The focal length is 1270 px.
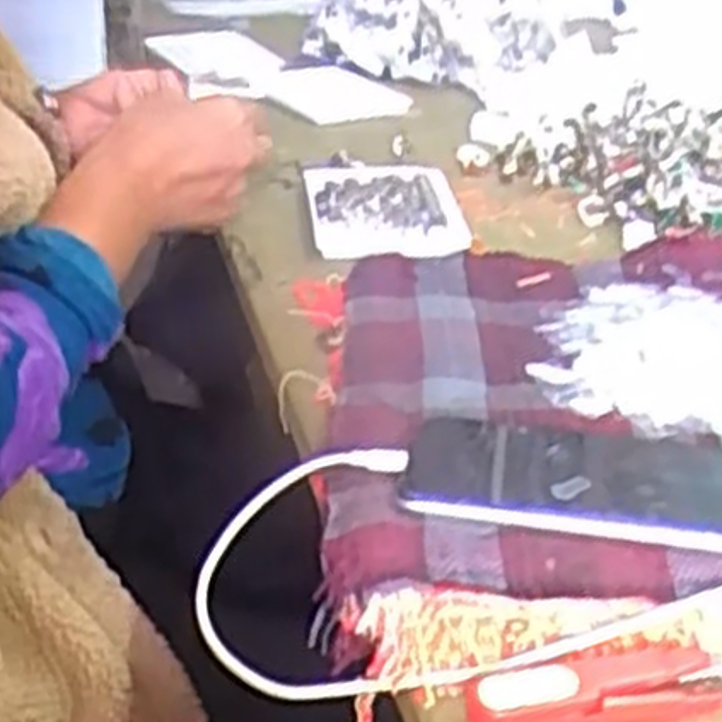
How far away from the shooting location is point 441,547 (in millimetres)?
477

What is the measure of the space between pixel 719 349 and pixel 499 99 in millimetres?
457

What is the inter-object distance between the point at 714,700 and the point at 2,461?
1.038 ft

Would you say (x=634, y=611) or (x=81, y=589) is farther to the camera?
(x=81, y=589)

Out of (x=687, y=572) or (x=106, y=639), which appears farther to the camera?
(x=106, y=639)

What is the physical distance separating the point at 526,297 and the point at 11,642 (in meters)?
0.319

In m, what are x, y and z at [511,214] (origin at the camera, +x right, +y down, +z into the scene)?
(0.100, -0.097, 0.846)

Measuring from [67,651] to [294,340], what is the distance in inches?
7.72

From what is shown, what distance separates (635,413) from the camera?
22.46 inches

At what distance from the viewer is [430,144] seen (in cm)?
94.8

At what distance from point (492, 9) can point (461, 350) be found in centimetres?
57.3

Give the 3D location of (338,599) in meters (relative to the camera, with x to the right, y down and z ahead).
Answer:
(-0.008, 0.090, 0.477)

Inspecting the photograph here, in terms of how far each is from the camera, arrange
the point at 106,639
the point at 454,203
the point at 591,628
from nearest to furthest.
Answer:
1. the point at 591,628
2. the point at 106,639
3. the point at 454,203

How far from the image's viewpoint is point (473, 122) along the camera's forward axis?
37.98 inches

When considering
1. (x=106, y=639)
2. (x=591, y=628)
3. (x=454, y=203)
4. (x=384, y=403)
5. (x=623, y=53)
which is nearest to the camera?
(x=591, y=628)

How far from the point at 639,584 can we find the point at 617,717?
0.198 feet

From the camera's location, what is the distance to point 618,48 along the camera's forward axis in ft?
3.813

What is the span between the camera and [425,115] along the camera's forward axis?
102.8cm

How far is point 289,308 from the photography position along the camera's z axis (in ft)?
2.300

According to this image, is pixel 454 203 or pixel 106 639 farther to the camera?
pixel 454 203

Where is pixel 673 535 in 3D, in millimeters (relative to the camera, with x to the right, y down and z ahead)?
(118, 66, 476)

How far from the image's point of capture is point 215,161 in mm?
734

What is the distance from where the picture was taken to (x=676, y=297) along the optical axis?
680 millimetres
